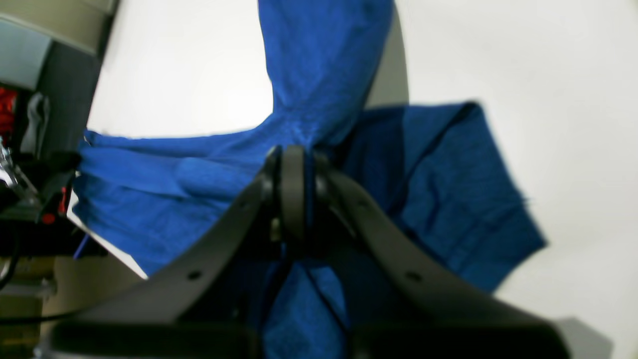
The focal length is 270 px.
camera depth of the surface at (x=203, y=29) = 38.6 centimetres
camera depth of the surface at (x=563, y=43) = 15.8 centimetres
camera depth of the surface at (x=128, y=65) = 52.0 centimetres
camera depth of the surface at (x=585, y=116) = 14.7 centimetres
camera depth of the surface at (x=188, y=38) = 40.7 centimetres
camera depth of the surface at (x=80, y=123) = 62.5 centimetres
